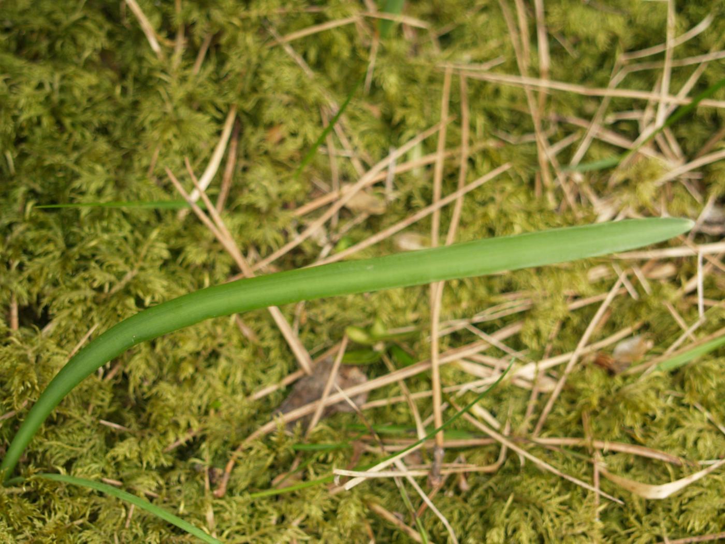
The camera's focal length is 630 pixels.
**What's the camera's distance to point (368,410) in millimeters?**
152

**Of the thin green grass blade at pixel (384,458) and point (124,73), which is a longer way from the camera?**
point (124,73)

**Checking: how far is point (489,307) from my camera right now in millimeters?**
161

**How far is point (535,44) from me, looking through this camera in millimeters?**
177

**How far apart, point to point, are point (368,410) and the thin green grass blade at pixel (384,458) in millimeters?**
24

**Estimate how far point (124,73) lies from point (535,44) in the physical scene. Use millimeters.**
110

